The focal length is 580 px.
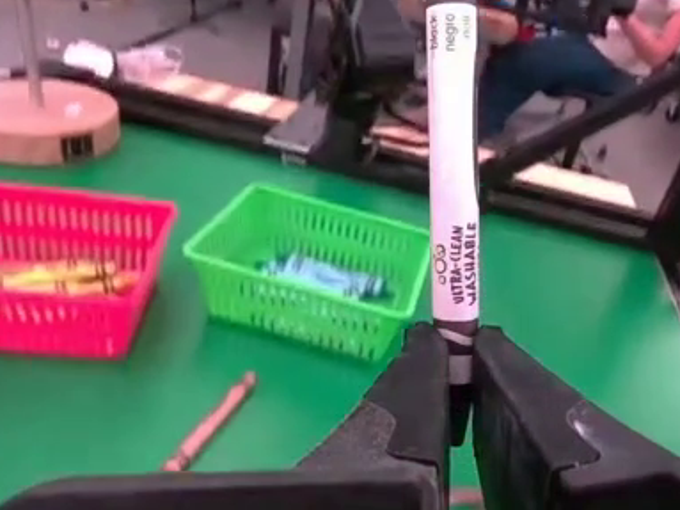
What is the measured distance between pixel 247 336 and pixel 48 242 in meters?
0.151

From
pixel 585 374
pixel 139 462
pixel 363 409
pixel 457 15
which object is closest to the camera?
pixel 363 409

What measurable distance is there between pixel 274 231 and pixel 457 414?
0.385m

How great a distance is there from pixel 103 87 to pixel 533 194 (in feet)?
1.619

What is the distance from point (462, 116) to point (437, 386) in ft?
0.150

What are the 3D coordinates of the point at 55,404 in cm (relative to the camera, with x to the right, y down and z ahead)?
(-15.4, 8.2, 33.3)

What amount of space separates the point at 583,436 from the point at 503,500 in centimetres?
1.9

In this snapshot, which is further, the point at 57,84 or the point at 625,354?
the point at 57,84

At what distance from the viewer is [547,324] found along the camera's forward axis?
44.8 centimetres

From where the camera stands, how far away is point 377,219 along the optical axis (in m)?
0.444

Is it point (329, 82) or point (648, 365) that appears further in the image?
point (329, 82)

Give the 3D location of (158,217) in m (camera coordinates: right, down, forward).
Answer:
(-0.122, -0.026, 0.411)

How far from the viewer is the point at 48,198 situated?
1.327ft

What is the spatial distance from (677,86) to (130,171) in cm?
49.8

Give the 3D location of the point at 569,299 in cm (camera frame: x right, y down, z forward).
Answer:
(19.9, 3.8, 48.0)

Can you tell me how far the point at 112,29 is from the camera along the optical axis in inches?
122.72

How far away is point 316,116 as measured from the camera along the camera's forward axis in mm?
655

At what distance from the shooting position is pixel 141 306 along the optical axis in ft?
1.209

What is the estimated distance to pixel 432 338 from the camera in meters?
0.097

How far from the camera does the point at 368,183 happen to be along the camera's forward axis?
610 mm

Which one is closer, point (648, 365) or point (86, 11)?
point (648, 365)

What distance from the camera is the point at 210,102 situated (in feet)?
2.224

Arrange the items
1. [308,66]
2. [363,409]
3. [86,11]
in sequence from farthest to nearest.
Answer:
[86,11], [308,66], [363,409]
